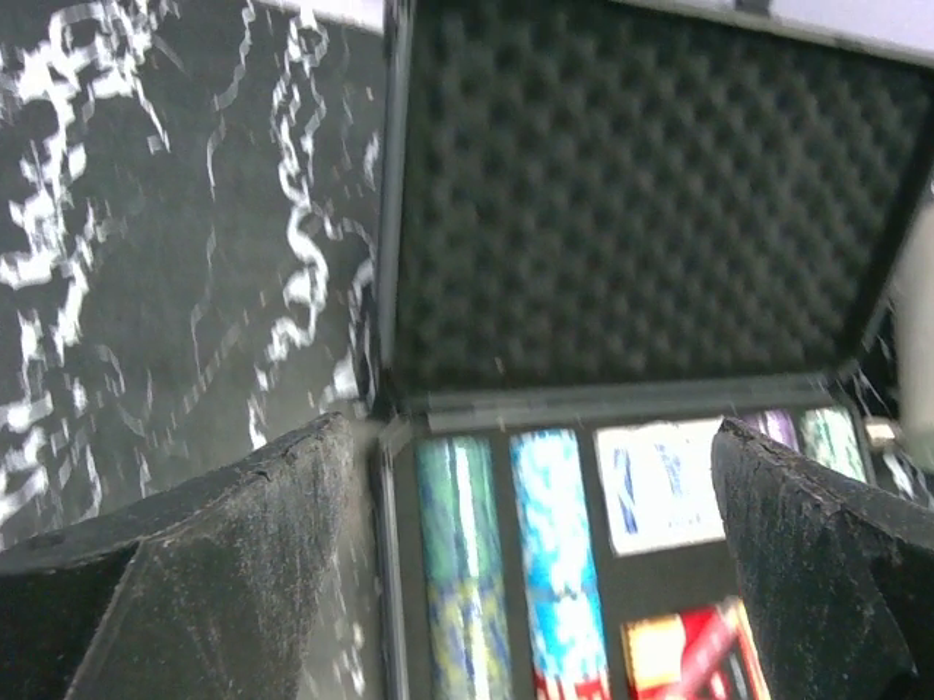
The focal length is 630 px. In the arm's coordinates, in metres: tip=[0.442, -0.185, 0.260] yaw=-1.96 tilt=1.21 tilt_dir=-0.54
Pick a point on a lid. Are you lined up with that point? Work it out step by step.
Lid: pixel (661, 161)
Spot straight below the gripper: (396, 494)
Error right in the image ≈ 0.115 m
Error up in the image ≈ 0.175 m
Image right, in the arm's axes = (cos(yaw), sin(yaw)) = (cos(-1.96), sin(-1.96)) = (-0.379, -0.925)
Image up, in the arm's axes = (-sin(yaw), cos(yaw)) = (0.925, -0.379)
Move = error right * image right + error up * image up = 0.115 * (-0.379, -0.925) + 0.175 * (0.925, -0.379) = (0.118, -0.173) m
Goal = tip + move = (0.442, -0.185) + (0.118, -0.173) = (0.560, -0.358) m
Length of the move = sqrt(0.118^2 + (-0.173)^2) = 0.209 m
Lined up (within 0.02 m)? 0.209 >= 0.02, so no
